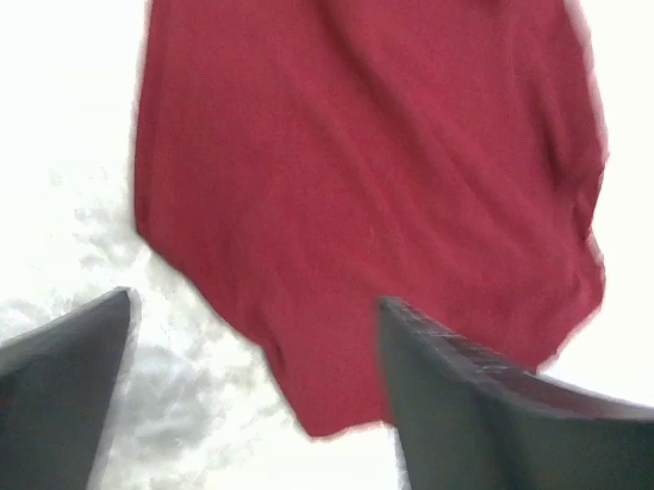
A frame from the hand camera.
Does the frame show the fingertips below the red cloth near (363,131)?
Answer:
Yes.
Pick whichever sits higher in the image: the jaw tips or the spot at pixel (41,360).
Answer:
In the image, the jaw tips appear higher than the spot at pixel (41,360).
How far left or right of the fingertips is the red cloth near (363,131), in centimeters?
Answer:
8.0 cm right, more or less.
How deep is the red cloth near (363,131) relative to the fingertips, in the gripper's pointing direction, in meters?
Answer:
0.240 m in the pointing direction.
